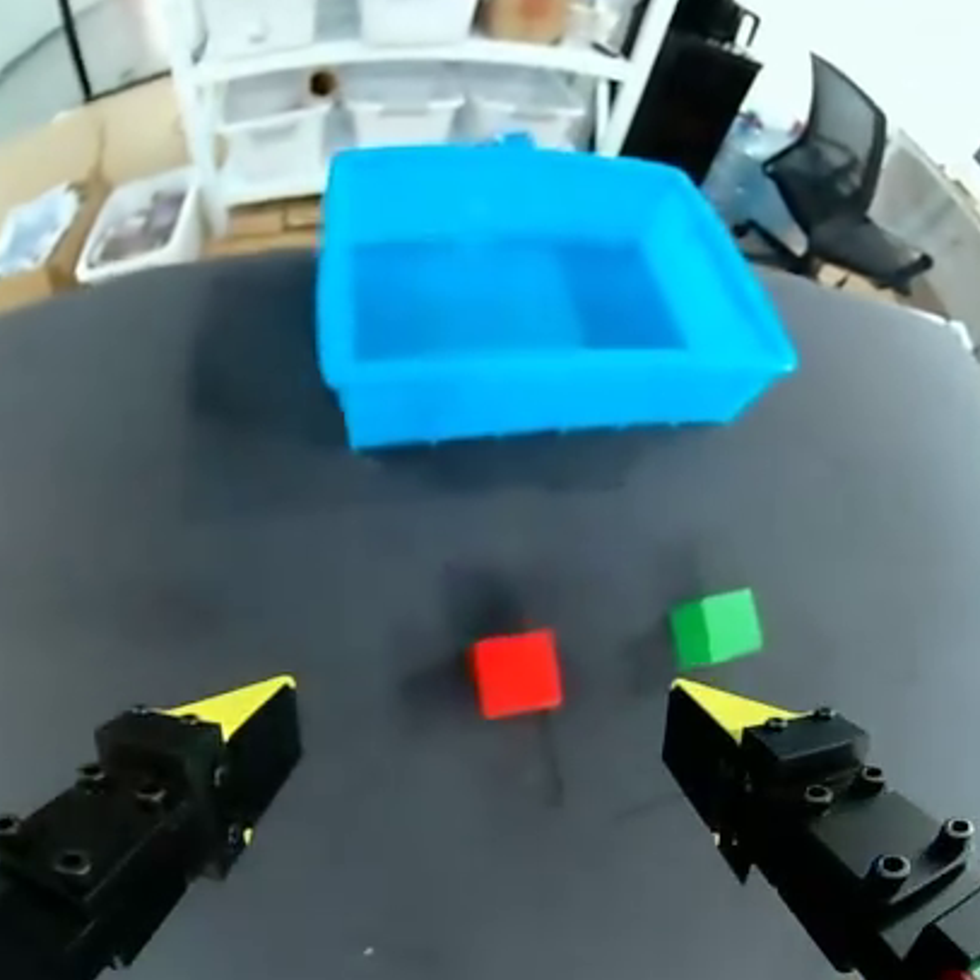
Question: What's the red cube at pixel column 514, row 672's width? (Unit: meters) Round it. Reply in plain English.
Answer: Edge to edge, the red cube at pixel column 514, row 672 spans 0.03 metres.

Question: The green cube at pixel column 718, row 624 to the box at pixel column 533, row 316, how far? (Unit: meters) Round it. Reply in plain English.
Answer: Straight-line distance, the green cube at pixel column 718, row 624 to the box: 0.20 metres.

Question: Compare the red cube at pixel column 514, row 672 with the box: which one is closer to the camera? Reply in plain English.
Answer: Of the red cube at pixel column 514, row 672 and the box, the shallower in depth is the red cube.

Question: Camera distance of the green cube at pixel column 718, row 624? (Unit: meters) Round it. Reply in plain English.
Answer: The range from the camera to the green cube at pixel column 718, row 624 is 0.21 metres.

